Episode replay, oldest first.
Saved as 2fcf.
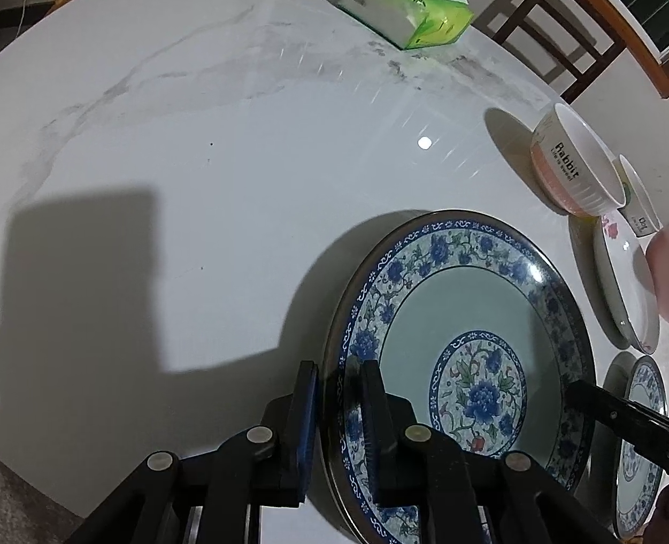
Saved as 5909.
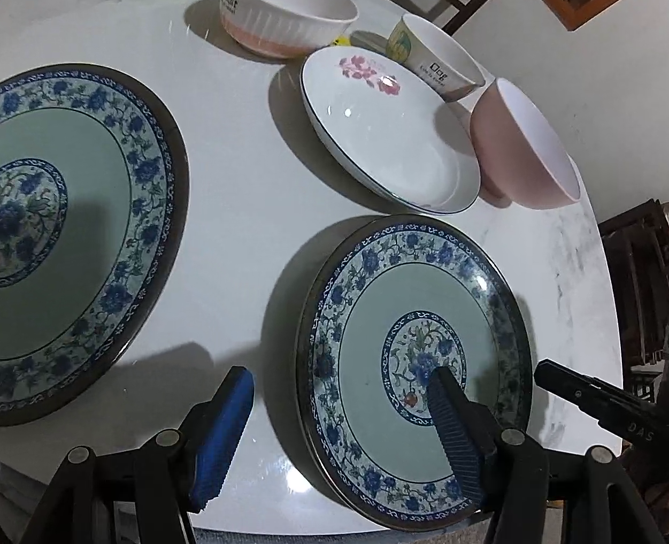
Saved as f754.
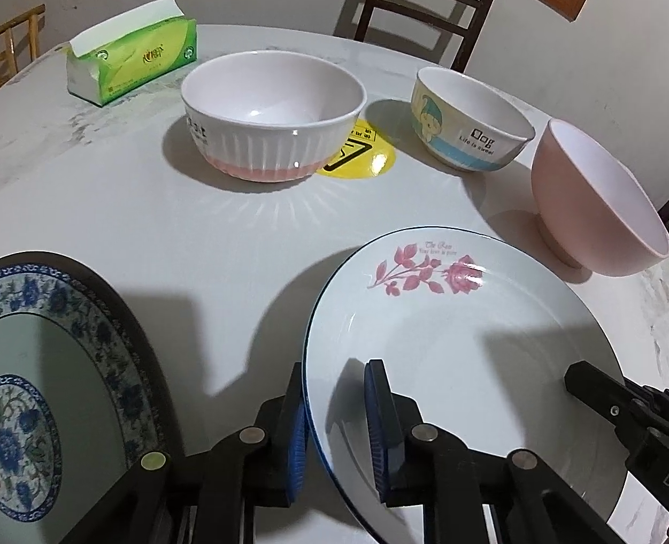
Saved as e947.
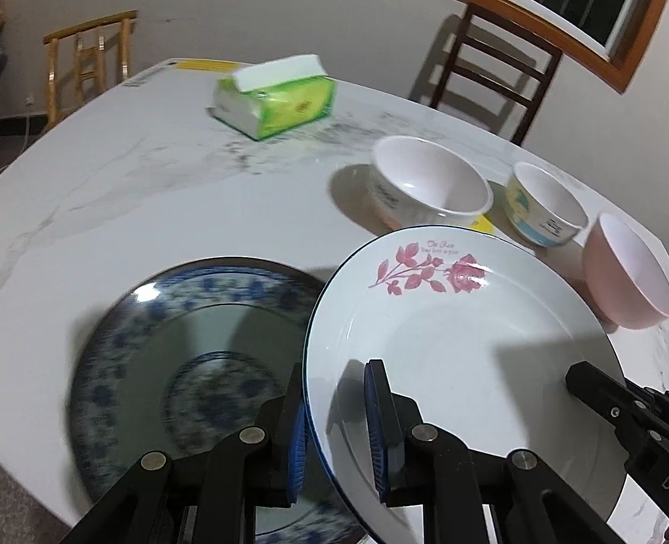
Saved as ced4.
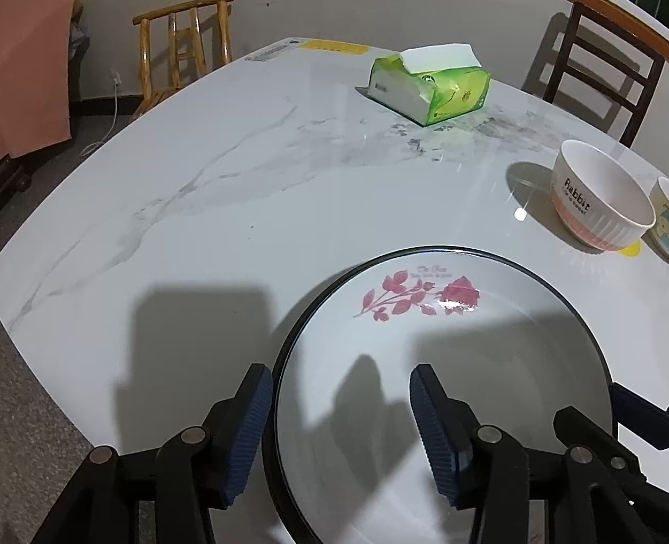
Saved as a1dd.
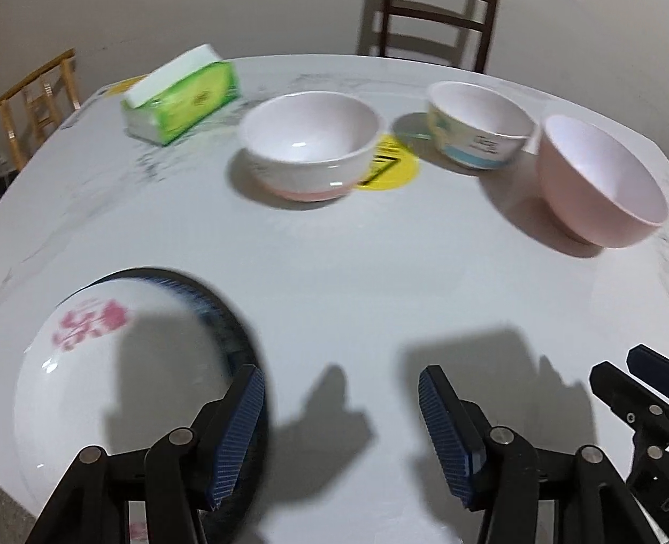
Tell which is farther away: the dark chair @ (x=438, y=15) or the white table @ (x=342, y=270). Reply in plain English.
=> Probably the dark chair.
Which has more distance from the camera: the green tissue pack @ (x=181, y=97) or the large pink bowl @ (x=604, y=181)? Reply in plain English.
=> That's the green tissue pack.
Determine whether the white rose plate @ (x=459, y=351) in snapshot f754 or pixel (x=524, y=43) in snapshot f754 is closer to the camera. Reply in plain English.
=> The nearer one is the white rose plate @ (x=459, y=351) in snapshot f754.
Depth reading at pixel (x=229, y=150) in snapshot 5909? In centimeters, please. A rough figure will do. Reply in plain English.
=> Roughly 18 centimetres from the viewpoint.
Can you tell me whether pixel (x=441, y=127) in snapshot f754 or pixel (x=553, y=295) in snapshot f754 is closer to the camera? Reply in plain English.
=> It's pixel (x=553, y=295) in snapshot f754.
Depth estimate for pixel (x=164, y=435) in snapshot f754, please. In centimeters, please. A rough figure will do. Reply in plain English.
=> Depth: 10 centimetres.
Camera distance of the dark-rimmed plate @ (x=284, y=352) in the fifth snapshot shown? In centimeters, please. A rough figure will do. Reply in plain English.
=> Looks like 14 centimetres.
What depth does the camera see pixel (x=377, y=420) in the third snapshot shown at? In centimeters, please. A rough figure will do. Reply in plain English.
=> The depth is 8 centimetres.
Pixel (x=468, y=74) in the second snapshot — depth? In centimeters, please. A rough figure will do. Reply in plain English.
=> It's about 31 centimetres away.
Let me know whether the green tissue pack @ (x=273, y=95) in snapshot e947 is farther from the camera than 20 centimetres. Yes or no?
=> yes
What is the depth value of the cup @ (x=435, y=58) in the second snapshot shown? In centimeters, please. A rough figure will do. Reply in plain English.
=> Close to 25 centimetres.
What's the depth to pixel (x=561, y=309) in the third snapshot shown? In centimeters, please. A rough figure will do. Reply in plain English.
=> About 16 centimetres from the camera.
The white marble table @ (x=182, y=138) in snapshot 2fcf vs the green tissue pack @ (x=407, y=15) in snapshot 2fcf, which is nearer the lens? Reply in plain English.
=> the white marble table
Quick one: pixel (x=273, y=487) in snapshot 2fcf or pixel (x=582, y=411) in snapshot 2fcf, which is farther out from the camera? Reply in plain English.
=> Farther: pixel (x=582, y=411) in snapshot 2fcf
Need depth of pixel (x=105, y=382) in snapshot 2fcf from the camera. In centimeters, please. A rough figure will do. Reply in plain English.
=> 10 centimetres from the camera.
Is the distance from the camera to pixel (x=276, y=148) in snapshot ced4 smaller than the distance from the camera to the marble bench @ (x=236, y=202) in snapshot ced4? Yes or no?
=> no
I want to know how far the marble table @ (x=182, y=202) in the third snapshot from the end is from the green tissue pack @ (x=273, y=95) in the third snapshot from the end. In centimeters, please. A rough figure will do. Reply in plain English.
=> About 17 centimetres, straight-line.
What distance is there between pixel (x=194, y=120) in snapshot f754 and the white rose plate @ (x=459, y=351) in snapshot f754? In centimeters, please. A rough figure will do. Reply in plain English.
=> approx 18 centimetres
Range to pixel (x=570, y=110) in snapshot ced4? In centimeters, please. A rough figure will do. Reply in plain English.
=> 83 centimetres from the camera.
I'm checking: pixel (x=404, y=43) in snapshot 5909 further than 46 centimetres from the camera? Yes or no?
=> no
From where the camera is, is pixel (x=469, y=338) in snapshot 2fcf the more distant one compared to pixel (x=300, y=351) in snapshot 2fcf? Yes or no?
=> yes
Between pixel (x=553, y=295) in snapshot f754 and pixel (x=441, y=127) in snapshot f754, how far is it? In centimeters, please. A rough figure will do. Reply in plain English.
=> Approximately 15 centimetres.
